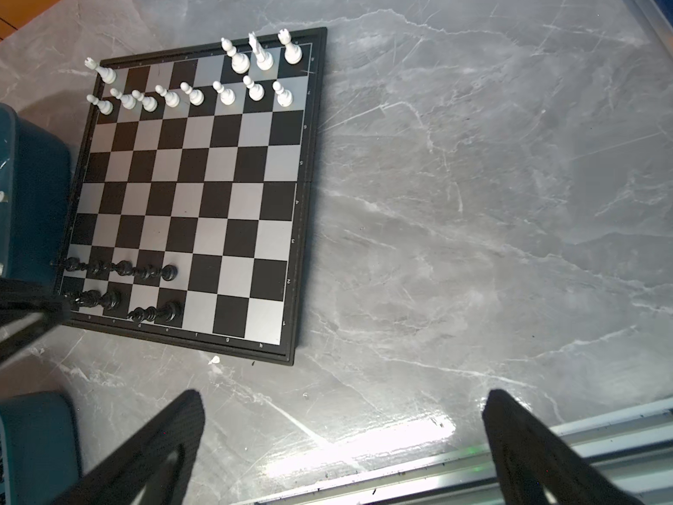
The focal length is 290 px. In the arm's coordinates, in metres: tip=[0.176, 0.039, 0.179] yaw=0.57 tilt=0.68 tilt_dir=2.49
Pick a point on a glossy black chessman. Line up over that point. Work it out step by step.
Glossy black chessman: pixel (167, 312)
Where the gripper would land: (390, 332)
Error right in the picture ~ -0.218 m
Error up in the picture ~ 0.014 m
Picture right, in the arm's axes = (cos(yaw), sin(yaw)) = (cos(0.57), sin(0.57)) = (0.842, 0.540)
Picture up, in the arm's axes = (-sin(yaw), cos(yaw)) = (-0.540, 0.842)
Move = error right * picture right + error up * picture up = -0.218 * (0.842, 0.540) + 0.014 * (-0.540, 0.842) = (-0.191, -0.106) m
New position = tip + move = (0.176, 0.039) + (-0.191, -0.106) = (-0.015, -0.067) m
Length of the move = sqrt((-0.191)**2 + (-0.106)**2) = 0.218 m
Already lined up (within 0.02 m)? 0.218 >= 0.02, so no
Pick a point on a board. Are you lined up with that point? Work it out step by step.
Board: pixel (193, 179)
Where the gripper would land: (390, 332)
Error right in the picture ~ -0.206 m
Error up in the picture ~ 0.145 m
Picture right, in the arm's axes = (cos(yaw), sin(yaw)) = (cos(0.57), sin(0.57)) = (0.842, 0.540)
Picture up, in the arm's axes = (-sin(yaw), cos(yaw)) = (-0.540, 0.842)
Move = error right * picture right + error up * picture up = -0.206 * (0.842, 0.540) + 0.145 * (-0.540, 0.842) = (-0.252, 0.011) m
New position = tip + move = (0.176, 0.039) + (-0.252, 0.011) = (-0.076, 0.050) m
Length of the move = sqrt((-0.252)**2 + 0.011**2) = 0.252 m
Lined up (within 0.02 m)? 0.252 >= 0.02, so no
